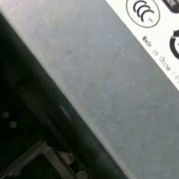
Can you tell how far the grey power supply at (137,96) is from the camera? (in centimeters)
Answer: 6.3 cm
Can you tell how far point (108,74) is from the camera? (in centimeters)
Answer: 6.3 cm
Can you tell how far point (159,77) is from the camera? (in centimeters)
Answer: 6.4 cm
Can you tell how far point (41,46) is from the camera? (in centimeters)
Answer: 6.3 cm
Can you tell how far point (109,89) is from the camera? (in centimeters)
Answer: 6.2 cm
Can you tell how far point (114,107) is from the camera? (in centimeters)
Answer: 6.2 cm
